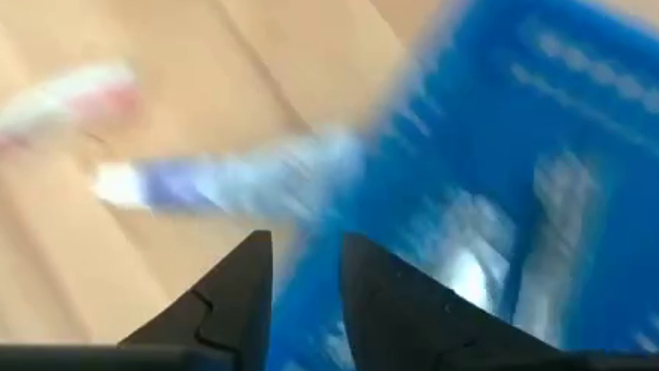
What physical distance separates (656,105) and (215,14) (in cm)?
15.4

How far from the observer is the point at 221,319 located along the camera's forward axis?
64 mm

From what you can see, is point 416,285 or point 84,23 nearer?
point 416,285

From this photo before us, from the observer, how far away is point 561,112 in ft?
0.541

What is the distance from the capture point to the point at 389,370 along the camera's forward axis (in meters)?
0.077

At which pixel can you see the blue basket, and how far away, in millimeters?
[570,194], 167 millimeters

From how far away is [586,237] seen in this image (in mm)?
167

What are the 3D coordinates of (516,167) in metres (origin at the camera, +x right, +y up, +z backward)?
(0.061, 0.006, -0.169)

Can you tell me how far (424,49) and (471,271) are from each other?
0.259ft

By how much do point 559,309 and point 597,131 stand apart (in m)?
0.058

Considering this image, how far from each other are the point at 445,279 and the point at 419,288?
0.326ft

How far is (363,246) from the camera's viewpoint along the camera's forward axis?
0.098 meters

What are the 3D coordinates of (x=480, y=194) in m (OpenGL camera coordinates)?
(0.050, -0.003, -0.172)

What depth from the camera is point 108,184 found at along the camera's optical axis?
7.34 inches

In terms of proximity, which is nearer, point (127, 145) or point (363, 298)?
point (363, 298)

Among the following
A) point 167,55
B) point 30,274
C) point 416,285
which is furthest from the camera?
point 30,274

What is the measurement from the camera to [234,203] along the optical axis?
176mm

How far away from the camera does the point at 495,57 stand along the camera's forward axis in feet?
0.541
